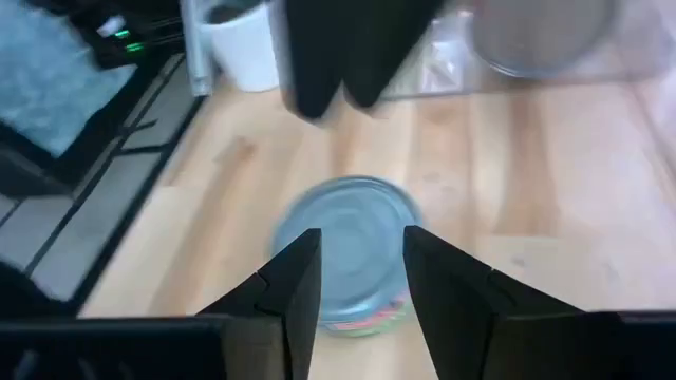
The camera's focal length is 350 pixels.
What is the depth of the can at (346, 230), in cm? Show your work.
Real size ≈ 8.6 cm
Endpoints: (328, 329), (357, 176)
Size in the image = √((357 − 328)² + (329 − 176)²) = 156 px
Distance from the camera = focal length × real size / size in the image = 350 × 8.6 / 156 = 19.3 cm
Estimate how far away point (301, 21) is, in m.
0.085
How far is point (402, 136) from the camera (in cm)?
25.8
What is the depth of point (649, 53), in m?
0.230
